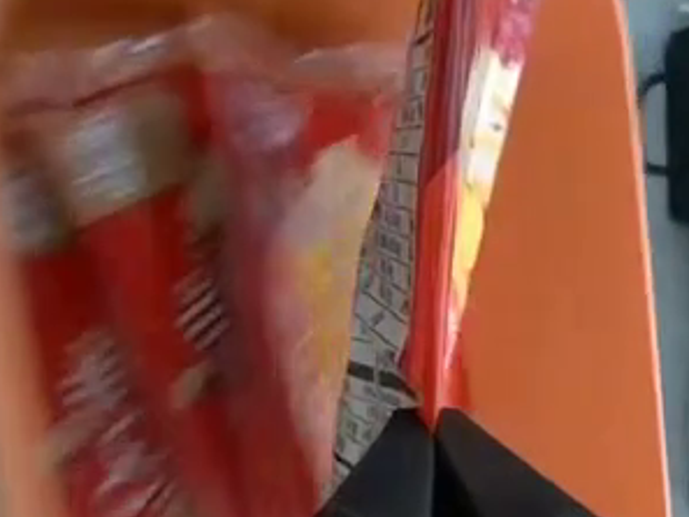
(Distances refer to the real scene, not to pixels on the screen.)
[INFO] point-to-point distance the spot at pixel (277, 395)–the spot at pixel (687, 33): 90.6 in
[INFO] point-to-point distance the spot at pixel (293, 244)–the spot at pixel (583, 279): 3.8 in
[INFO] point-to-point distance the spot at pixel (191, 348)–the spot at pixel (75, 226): 1.7 in
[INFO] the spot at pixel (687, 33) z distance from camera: 84.8 in
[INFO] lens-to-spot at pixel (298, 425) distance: 7.7 in
